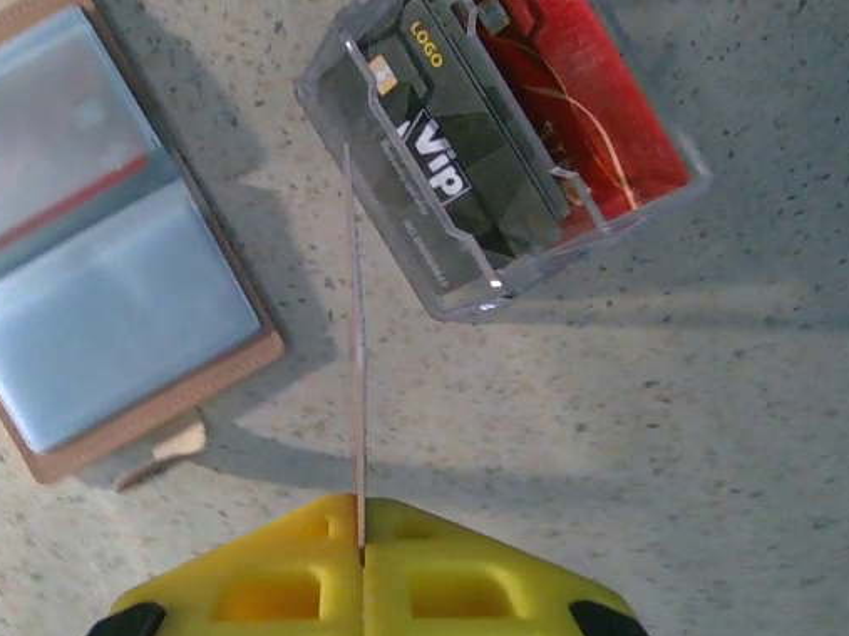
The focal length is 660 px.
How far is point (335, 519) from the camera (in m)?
0.08
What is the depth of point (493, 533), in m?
0.25
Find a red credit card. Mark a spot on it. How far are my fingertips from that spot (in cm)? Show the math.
Where the fingertips would meet: at (363, 531), depth ≈ 9.3 cm
Red credit card: at (543, 34), depth ≈ 19.6 cm
Forward = object depth − fingertip depth = 19.6 − 9.3 = 10.3 cm
Right of the fingertips ≈ 5.5 cm
Down from the fingertips ≈ -11.1 cm
Distance = √(forward² + right² + down²) = √(10.3² + 5.5² + (-11.1)²) = 16.1 cm
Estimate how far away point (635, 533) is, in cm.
25.2
